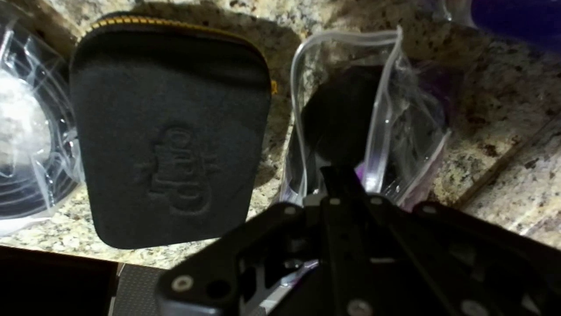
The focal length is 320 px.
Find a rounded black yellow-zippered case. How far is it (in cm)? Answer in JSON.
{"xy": [170, 80], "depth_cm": 14.8}
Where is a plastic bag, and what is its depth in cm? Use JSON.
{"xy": [41, 174], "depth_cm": 17.9}
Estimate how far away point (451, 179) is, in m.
0.237
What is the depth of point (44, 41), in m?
0.177
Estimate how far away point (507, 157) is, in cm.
20.9
